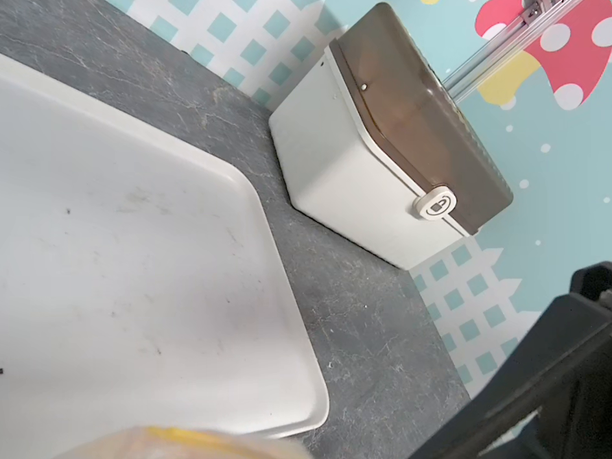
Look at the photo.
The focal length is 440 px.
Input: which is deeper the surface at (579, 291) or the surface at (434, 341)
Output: The surface at (434, 341)
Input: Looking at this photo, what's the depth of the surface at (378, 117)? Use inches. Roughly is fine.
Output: About 20 in
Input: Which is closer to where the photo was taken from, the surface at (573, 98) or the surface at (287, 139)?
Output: The surface at (287, 139)
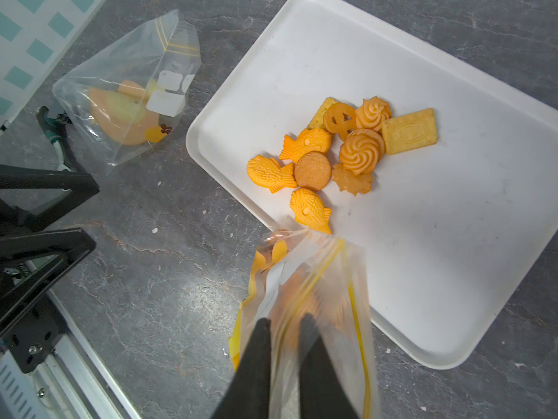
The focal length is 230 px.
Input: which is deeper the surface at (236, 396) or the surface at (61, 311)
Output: The surface at (61, 311)
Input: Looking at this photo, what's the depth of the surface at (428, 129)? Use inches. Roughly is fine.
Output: About 10 in
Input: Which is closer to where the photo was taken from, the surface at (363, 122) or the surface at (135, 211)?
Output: The surface at (363, 122)
